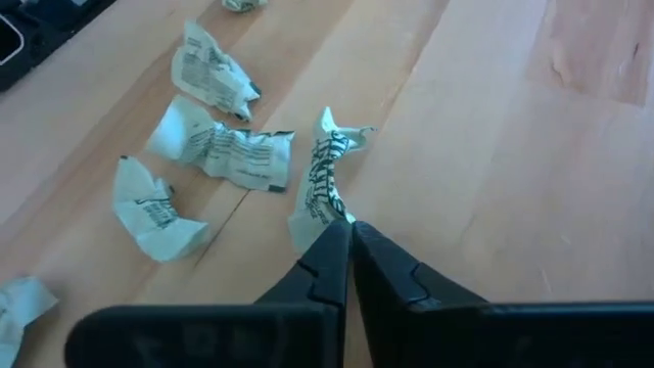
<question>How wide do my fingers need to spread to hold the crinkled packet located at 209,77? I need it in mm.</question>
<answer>23</answer>
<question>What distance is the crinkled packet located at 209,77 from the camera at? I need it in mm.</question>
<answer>141</answer>
